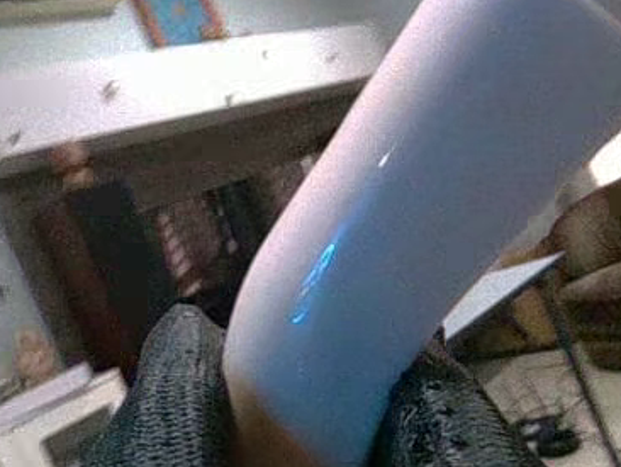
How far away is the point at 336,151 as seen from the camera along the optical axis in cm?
7.8

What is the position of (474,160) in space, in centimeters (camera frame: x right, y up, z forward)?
(1.6, 0.7, 7.3)

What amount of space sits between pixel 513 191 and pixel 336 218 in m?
0.02

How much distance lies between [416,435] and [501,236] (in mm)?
24

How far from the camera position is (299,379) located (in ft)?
0.24

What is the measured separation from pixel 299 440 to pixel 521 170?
37 mm

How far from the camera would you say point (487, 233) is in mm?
75

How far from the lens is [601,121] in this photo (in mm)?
75

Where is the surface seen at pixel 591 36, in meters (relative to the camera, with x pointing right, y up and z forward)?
(0.027, 0.019, 0.072)

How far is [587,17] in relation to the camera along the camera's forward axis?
71 millimetres

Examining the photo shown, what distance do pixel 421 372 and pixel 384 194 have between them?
0.75 inches

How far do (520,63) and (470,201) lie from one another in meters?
0.01

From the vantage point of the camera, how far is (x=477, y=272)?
7.7cm

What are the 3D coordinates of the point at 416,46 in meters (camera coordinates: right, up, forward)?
(0.011, 0.019, 0.075)

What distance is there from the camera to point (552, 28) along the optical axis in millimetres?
71

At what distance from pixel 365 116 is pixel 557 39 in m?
0.02

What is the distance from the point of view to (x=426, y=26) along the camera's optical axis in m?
0.07

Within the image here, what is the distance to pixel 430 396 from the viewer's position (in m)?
0.07
